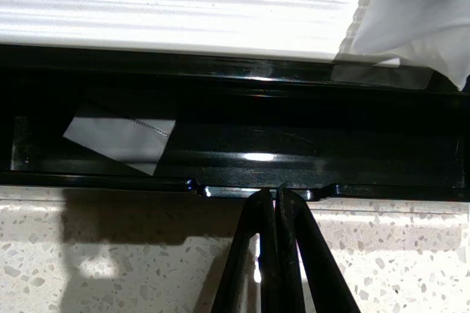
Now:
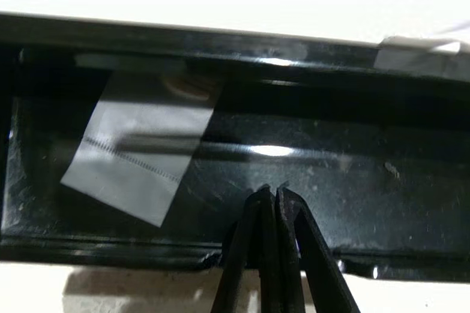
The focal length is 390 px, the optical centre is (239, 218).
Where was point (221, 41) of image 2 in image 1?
[198, 61]
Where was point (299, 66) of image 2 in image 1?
[266, 80]
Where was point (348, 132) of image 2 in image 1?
[319, 136]
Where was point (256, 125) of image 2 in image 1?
[236, 133]
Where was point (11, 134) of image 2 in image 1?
[13, 149]
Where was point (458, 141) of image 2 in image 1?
[418, 142]
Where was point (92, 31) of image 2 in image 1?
[88, 57]
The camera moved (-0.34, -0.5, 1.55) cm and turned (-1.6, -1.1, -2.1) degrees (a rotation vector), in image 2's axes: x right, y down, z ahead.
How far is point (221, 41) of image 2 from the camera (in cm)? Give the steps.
Match in image 1: (198, 61)
Lens distortion: small
Corrected for the turn = (198, 61) rotated by (1.6, 1.1, 2.1) degrees = (211, 47)
Disparity in x = 211 - 221 = -10 px
Pixels from centre = 211 - 239 = -28 px
Depth = (focal length · move right - pixels from centre · move ahead) / disparity = (390 · (-0.34) - (-28) · 1.55) / (-10) = (-132.6 - (-43.4)) / (-10) = -89.2 / (-10) = 8.9 cm
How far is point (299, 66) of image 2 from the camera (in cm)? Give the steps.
Match in image 1: (266, 80)
Lens distortion: small
Corrected for the turn = (266, 80) rotated by (1.6, 1.1, 2.1) degrees = (279, 69)
Disparity in x = 279 - 299 = -20 px
Pixels from centre = 279 - 239 = 40 px
Depth = (focal length · move right - pixels from centre · move ahead) / disparity = (390 · (-0.34) - 40 · 1.55) / (-20) = (-132.6 - 62) / (-20) = -194.6 / (-20) = 9.7 cm
